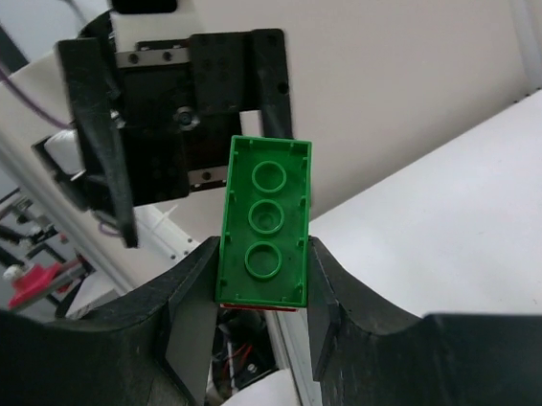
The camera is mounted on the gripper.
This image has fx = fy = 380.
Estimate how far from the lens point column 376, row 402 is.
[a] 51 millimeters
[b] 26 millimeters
[a] 51 millimeters
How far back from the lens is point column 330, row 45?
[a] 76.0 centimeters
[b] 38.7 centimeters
[a] 76.0 centimeters
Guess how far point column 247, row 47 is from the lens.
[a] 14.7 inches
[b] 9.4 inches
[b] 9.4 inches
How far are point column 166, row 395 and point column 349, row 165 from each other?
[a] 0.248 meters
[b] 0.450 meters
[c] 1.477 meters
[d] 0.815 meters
[d] 0.815 meters
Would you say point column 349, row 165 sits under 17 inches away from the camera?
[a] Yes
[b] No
[b] No
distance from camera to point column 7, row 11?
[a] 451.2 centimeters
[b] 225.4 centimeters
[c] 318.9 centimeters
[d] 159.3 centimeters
[d] 159.3 centimeters
